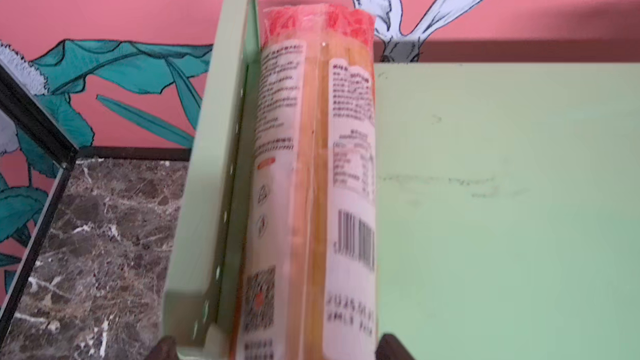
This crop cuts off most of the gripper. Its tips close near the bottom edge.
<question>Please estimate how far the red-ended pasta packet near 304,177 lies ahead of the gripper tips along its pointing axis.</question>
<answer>About 8.9 cm.</answer>
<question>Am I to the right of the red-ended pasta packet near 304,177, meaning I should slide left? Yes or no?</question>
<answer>No.</answer>
